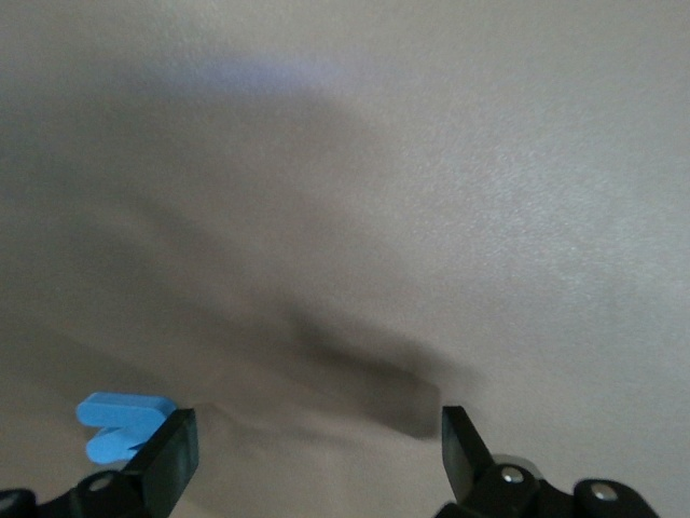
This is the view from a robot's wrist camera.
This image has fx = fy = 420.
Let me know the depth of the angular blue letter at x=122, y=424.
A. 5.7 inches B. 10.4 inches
A.

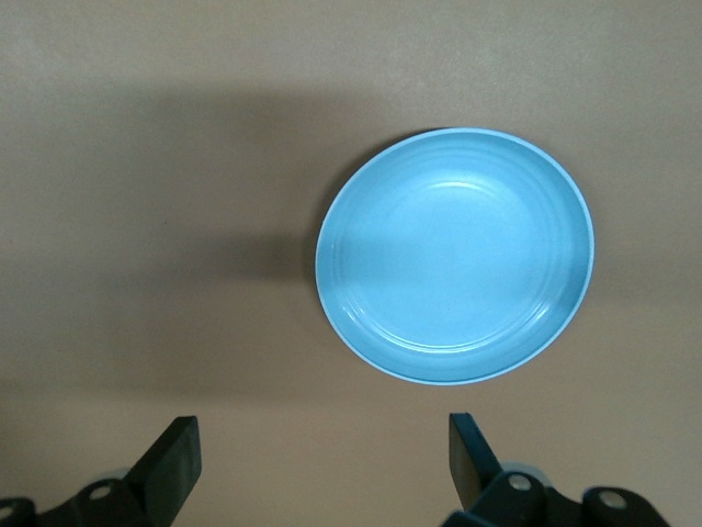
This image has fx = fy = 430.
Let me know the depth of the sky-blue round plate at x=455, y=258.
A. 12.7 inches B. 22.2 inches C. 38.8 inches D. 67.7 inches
A.

